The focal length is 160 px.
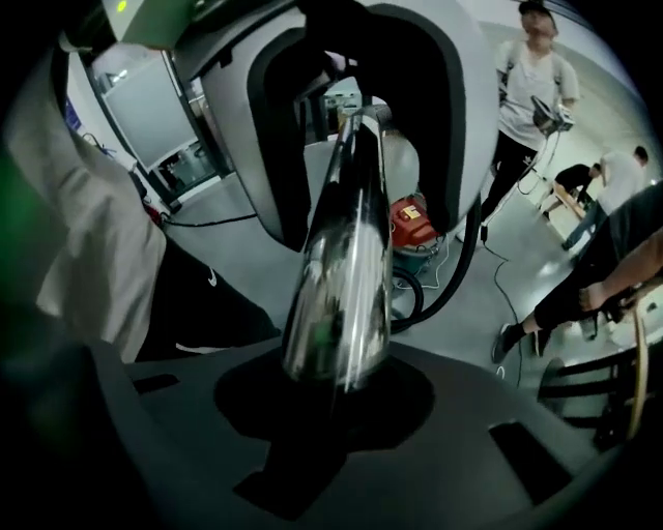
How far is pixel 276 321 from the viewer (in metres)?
0.866

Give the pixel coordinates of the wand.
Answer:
(348, 237)

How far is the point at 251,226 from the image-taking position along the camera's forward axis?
1.333m

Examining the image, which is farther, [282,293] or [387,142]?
[387,142]

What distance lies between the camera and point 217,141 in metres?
1.532

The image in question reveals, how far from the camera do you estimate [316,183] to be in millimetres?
1639

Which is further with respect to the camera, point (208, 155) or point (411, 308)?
point (208, 155)

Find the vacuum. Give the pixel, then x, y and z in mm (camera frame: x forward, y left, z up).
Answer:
[412, 223], at (585, -353, 148)

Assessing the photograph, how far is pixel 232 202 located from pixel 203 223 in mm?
404

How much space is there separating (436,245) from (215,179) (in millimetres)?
2727

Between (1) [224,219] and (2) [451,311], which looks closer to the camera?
(2) [451,311]

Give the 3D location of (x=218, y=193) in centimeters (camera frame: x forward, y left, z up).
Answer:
(177.1, 145.3, 88.8)

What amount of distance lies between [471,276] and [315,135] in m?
2.733

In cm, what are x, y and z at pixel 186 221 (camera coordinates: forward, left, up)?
(153.4, 172.3, 47.2)

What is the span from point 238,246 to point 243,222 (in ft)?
1.000

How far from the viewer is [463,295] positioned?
83.5 cm

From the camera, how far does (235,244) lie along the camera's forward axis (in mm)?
1231

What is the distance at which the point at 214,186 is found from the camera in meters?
1.886

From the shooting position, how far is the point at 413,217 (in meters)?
0.598
